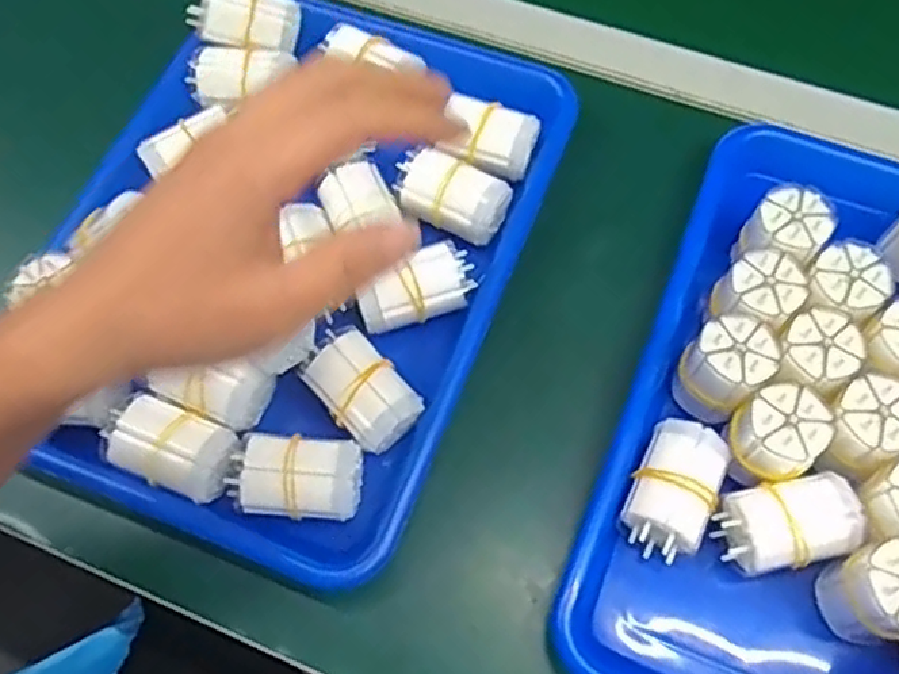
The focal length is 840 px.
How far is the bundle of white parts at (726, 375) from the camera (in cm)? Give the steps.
Edges: (682, 409), (766, 325)
Actual size ≈ 6.0 cm
Size in the image = √((766 − 682)² + (409 − 325)²) = 119 px
Distance = focal length × actual size / size in the image = 840 × 6.0 / 119 = 42.4 cm
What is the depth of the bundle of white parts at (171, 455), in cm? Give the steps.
Edges: (103, 432), (225, 486)
Actual size ≈ 6.7 cm
Size in the image = √((225 − 103)² + (486 − 432)²) = 133 px
Distance = focal length × actual size / size in the image = 840 × 6.7 / 133 = 42.3 cm
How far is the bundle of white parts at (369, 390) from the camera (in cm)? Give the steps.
Edges: (318, 348), (403, 435)
Actual size ≈ 6.3 cm
Size in the image = √((403 − 318)² + (435 − 348)²) = 122 px
Distance = focal length × actual size / size in the image = 840 × 6.3 / 122 = 43.4 cm
